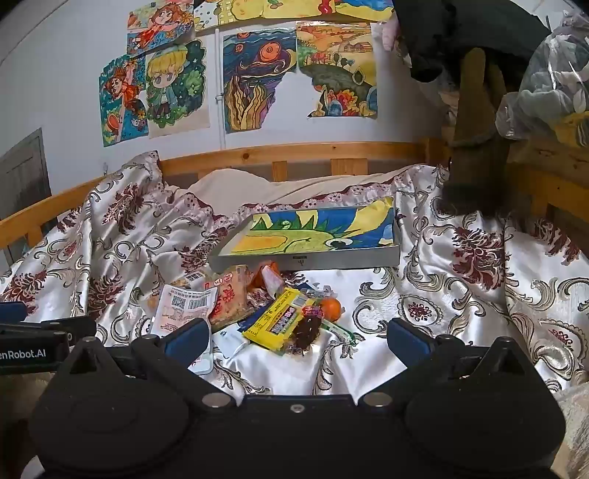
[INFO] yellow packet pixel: <280, 324>
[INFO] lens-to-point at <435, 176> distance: 613 mm
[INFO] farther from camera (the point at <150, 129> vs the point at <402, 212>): the point at <150, 129>
